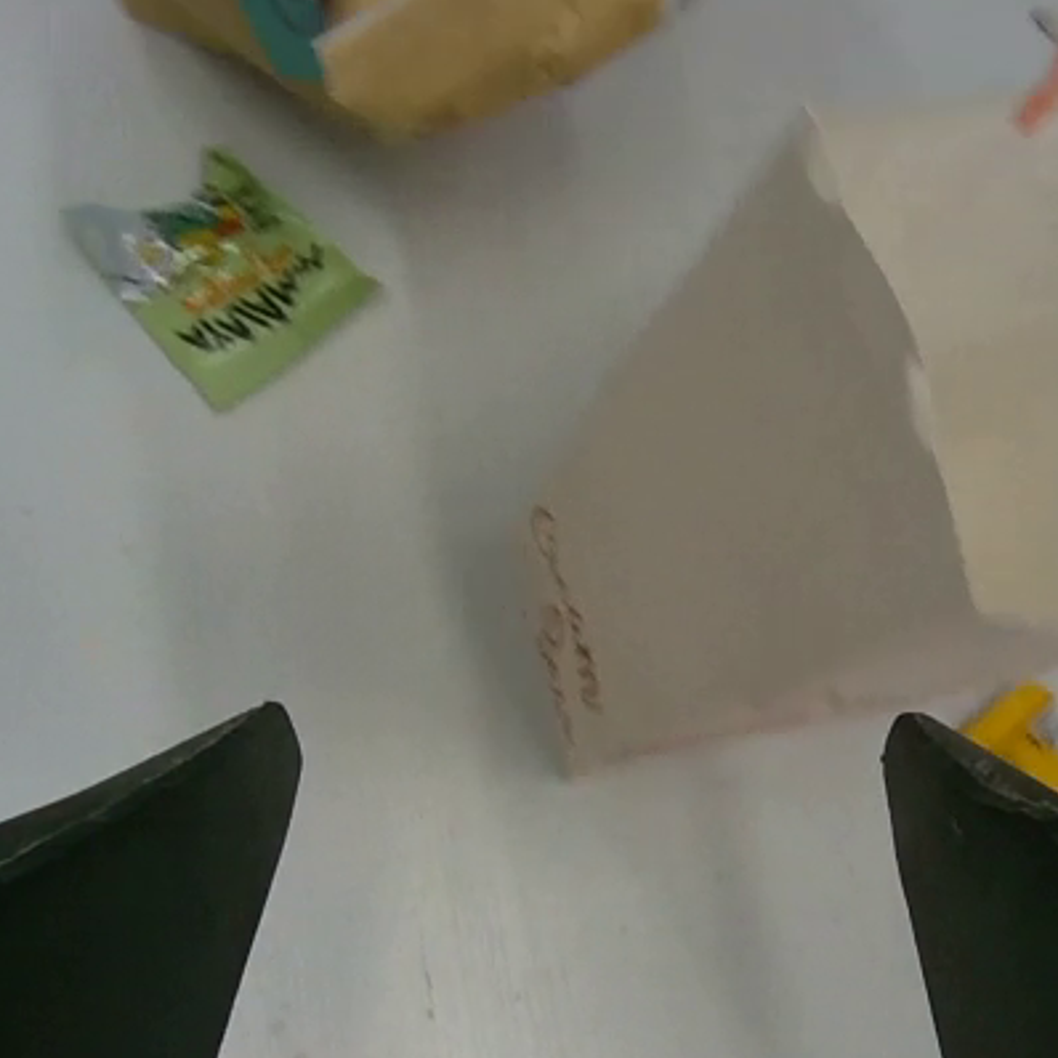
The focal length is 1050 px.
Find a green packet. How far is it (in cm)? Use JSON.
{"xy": [227, 275], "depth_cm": 44.0}
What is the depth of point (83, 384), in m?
0.414
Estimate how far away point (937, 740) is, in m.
0.131
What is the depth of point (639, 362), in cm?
30.1
